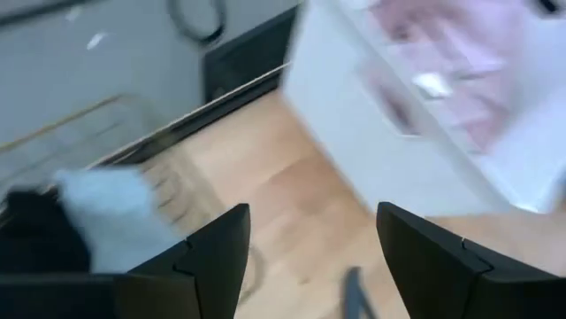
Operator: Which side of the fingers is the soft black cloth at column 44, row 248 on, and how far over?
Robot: 207 mm to the left
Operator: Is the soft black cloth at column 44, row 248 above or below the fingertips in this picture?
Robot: below
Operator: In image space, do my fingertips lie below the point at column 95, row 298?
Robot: no
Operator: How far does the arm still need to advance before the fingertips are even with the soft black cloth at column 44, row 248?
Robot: 96 mm
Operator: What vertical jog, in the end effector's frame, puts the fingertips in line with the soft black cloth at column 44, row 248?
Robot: 89 mm down
